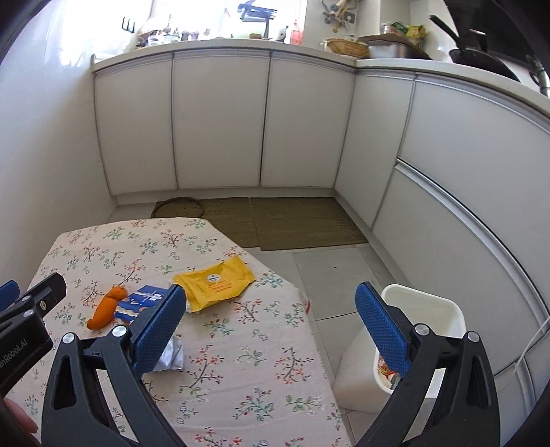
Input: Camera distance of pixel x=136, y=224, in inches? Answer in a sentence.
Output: Looking through the camera, pixel x=136, y=224 is about 16.5 in away.
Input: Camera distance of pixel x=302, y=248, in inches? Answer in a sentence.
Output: Looking through the camera, pixel x=302, y=248 is about 32.5 in away.
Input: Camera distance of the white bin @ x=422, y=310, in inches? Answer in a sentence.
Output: Looking through the camera, the white bin @ x=422, y=310 is about 13.8 in away.
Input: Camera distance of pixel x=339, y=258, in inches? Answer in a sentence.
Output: Looking through the camera, pixel x=339, y=258 is about 31.4 in away.
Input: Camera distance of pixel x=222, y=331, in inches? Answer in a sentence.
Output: Looking through the camera, pixel x=222, y=331 is about 10.7 in away.
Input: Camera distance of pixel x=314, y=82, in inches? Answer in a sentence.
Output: Looking through the camera, pixel x=314, y=82 is about 29.6 in away.
